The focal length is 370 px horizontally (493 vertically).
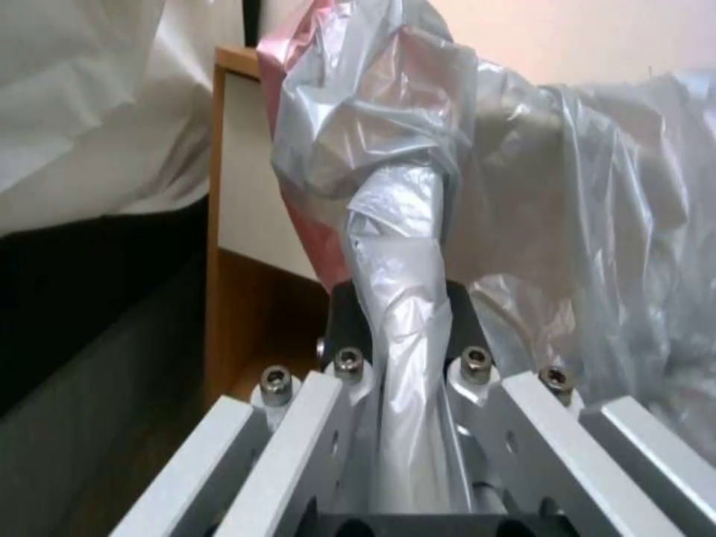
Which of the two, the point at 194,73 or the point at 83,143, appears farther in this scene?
the point at 194,73

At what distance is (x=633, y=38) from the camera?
0.567 m

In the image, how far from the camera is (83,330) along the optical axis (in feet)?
1.230

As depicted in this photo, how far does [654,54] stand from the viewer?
0.569 m

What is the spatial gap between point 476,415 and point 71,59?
26.2cm

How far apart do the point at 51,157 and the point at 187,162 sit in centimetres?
22.8

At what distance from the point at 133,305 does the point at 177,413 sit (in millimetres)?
186

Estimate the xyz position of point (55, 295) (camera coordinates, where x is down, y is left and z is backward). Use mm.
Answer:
(18, 267, -318)

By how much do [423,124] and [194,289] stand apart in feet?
1.933

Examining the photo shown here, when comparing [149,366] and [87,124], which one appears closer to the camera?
[87,124]

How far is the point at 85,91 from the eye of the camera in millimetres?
222

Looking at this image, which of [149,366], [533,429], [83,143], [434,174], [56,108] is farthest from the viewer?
[149,366]

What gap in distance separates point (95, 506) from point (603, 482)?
575 mm

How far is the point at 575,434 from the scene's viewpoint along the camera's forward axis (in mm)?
72

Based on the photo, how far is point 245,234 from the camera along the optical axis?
1.317ft

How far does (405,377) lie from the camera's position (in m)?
0.097

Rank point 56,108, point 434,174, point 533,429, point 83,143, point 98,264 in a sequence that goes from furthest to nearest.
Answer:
point 98,264 > point 83,143 > point 56,108 > point 434,174 > point 533,429

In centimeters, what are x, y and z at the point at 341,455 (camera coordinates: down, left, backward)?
(3.5, 0.4, -9.0)

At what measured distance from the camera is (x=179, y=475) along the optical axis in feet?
0.228

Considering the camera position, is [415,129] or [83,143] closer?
[415,129]

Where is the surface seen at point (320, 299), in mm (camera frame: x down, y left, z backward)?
(47, 78, -748)

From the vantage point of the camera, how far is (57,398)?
1.209 ft

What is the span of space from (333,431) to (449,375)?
35mm
